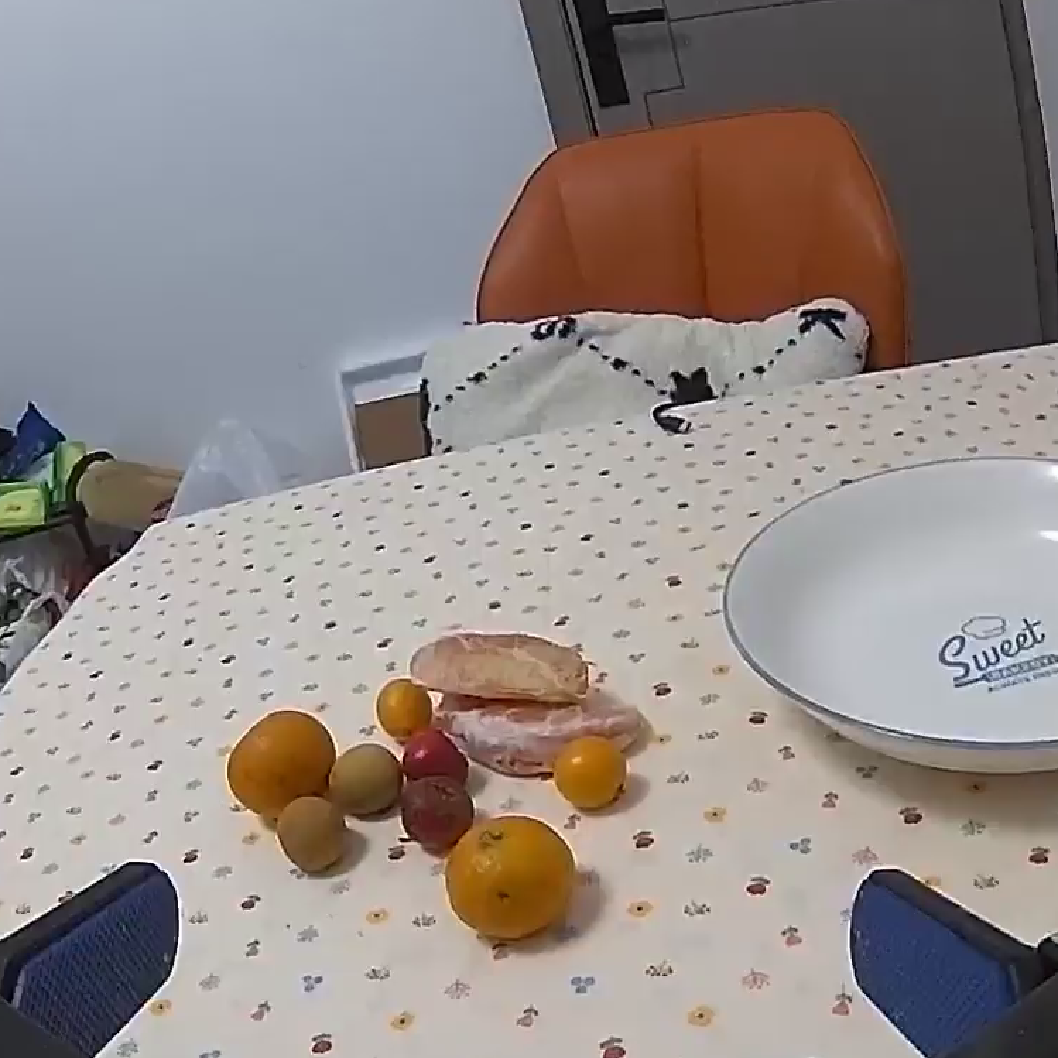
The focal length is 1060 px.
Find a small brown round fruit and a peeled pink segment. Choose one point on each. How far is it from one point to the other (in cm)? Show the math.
Small brown round fruit: pixel (310, 825), depth ≈ 36.8 cm
Peeled pink segment: pixel (506, 736), depth ≈ 39.1 cm
Difference across the image ≈ 7.6 cm
Depth difference = 39.1 - 36.8 = 2.3 cm
Total distance = √(difference across the image² + depth difference²) = √(7.6² + 2.3²) = 7.9 cm
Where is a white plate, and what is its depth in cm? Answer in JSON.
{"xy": [969, 615], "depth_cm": 40.1}
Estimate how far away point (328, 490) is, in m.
0.735
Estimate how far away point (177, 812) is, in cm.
42.9
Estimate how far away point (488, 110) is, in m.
1.713
